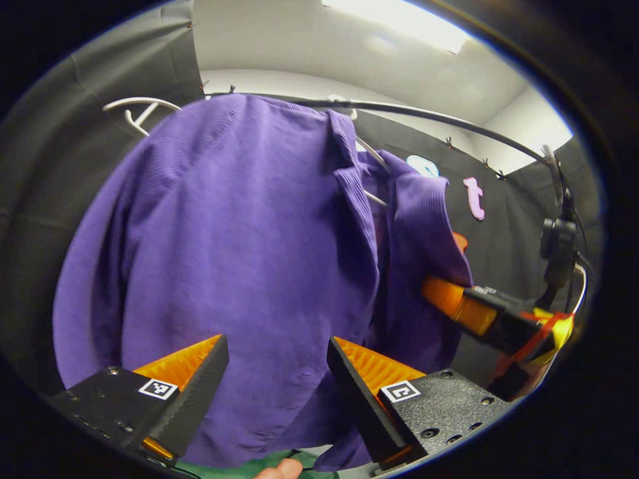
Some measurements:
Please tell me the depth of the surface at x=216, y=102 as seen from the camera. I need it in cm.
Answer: About 16.2 cm.
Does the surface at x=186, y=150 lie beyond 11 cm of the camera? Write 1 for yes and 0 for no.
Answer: 1
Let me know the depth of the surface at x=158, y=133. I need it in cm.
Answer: I'd estimate 12.9 cm.
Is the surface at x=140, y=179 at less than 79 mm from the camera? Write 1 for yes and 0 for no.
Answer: 0
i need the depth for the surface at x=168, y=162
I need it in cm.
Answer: About 13.1 cm.
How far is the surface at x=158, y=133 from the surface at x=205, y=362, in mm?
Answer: Straight line: 212 mm.
